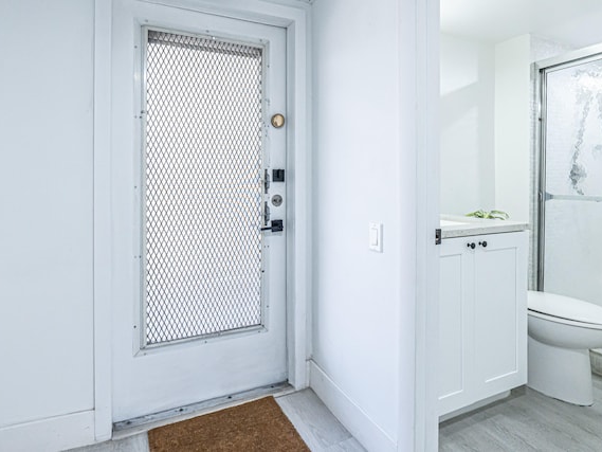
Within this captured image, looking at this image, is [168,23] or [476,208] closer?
[168,23]

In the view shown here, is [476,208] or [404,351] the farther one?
[476,208]

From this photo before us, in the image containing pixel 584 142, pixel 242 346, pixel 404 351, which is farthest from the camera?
pixel 584 142

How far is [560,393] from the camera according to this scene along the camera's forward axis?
2.09 m

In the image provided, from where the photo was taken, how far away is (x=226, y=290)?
2.06 m

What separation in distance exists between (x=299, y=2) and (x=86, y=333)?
6.29ft

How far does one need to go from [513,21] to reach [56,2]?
2.72 meters

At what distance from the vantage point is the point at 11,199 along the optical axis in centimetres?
158

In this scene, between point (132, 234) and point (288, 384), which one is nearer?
point (132, 234)

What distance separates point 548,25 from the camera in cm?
273

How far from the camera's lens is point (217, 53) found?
198 centimetres

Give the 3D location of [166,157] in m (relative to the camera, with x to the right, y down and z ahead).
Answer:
(-0.65, -0.33, 1.90)

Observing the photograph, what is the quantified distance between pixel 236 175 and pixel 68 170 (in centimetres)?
76

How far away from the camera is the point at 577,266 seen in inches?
110

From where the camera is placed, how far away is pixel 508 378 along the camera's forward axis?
6.44 feet

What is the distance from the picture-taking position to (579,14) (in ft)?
8.42

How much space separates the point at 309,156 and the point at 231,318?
968mm

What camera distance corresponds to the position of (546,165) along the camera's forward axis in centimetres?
285

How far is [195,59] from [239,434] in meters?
1.79

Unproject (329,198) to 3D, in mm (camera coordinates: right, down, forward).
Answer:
(144, -140, 1977)

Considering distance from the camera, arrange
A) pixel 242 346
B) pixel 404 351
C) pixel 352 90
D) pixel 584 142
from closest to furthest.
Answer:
pixel 404 351 → pixel 352 90 → pixel 242 346 → pixel 584 142

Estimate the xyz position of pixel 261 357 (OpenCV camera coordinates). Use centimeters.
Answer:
(-22, 72, 214)

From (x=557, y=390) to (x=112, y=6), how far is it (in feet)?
9.61
